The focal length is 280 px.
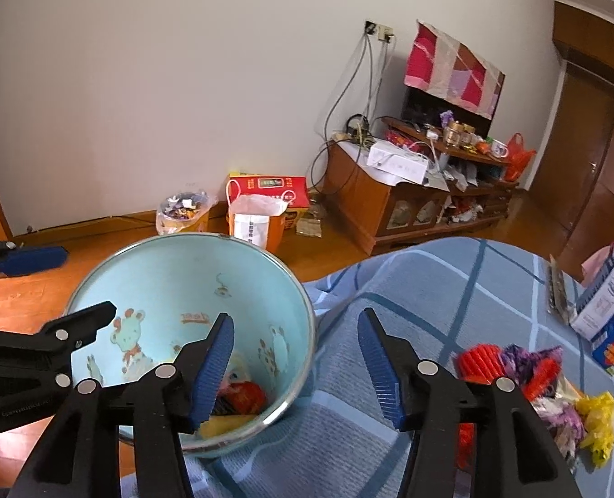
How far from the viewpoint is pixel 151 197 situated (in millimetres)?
1171

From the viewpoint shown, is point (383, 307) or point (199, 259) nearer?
point (383, 307)

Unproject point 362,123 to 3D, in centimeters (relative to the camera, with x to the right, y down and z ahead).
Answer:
(29.9, -66.6, 136.6)

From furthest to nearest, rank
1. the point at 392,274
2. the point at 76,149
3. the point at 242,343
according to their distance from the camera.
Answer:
1. the point at 76,149
2. the point at 242,343
3. the point at 392,274

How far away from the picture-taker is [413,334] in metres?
0.216

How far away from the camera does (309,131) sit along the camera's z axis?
52.10 inches

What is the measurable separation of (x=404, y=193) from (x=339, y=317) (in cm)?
104.4

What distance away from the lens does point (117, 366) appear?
0.245 metres

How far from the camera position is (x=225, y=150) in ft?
3.966

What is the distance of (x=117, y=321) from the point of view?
25.4cm

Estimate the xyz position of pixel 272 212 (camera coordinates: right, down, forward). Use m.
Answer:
(-0.128, -0.137, 1.039)

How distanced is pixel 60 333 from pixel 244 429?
0.121 metres

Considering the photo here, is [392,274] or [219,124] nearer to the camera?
[392,274]

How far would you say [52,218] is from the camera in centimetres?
94.5

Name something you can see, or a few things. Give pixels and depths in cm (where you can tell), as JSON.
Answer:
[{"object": "yellow sponge", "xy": [229, 424]}, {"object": "light blue enamel basin", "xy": [151, 275], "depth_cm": 28.2}]

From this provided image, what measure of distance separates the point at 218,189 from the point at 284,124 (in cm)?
45.3

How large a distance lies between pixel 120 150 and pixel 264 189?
0.681 m

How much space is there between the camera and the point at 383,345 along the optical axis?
0.091 m
